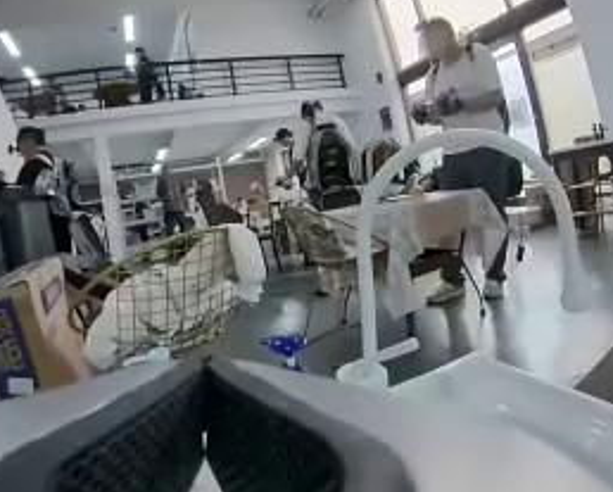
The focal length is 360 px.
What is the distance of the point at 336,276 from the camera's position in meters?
1.942

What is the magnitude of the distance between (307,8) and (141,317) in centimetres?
687.3

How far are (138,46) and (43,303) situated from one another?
5.770m

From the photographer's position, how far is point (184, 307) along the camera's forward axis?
85.3 cm

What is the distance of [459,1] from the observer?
15.023 ft

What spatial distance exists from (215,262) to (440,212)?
3.677 ft

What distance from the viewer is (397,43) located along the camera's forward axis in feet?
18.856

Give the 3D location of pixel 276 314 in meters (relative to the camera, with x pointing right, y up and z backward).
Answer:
(-0.195, -0.476, -2.502)

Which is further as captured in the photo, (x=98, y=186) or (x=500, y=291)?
(x=98, y=186)

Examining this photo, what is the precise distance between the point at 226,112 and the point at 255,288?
17.677ft

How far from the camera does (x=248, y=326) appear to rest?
234.9 cm

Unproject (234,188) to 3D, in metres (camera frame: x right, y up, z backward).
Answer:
(-1.308, 1.034, -6.435)

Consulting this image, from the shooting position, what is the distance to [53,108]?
4.488 metres

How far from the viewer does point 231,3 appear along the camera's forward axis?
17.408 feet

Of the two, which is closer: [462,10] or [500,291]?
[500,291]

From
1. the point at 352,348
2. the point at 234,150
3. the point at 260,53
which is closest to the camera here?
the point at 352,348

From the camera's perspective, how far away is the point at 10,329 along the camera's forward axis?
0.628 meters

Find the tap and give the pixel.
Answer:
[371, 281]
